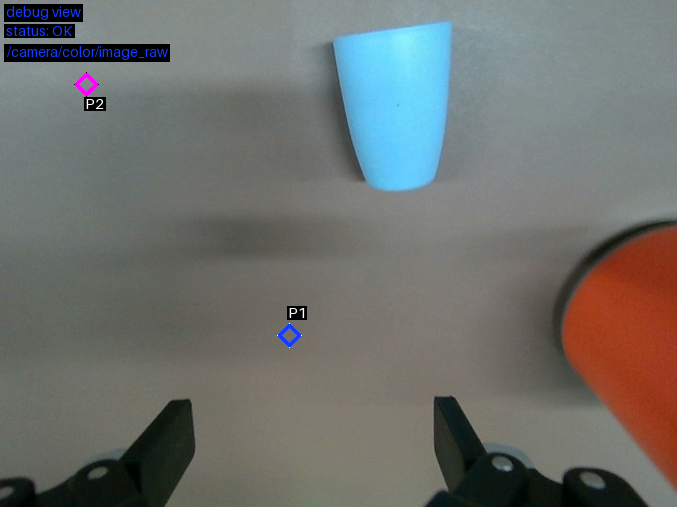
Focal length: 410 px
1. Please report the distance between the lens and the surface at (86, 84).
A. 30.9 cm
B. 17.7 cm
A
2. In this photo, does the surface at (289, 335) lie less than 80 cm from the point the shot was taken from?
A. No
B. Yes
B
